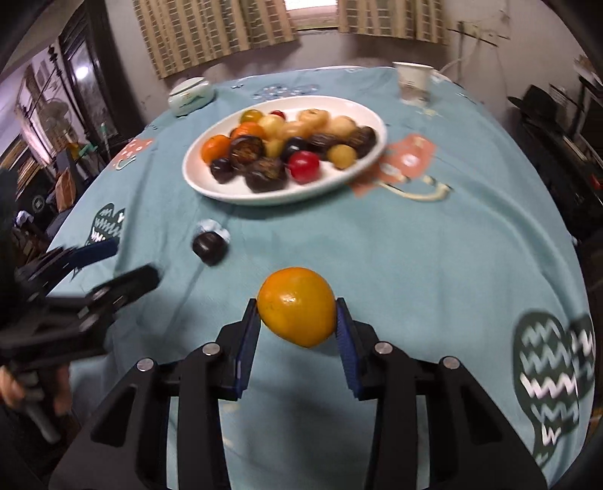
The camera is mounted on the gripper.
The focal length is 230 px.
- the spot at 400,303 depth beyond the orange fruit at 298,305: 0.045 m
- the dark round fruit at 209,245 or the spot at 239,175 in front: the dark round fruit at 209,245
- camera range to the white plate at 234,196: 0.192 m
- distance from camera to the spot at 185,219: 0.242 m
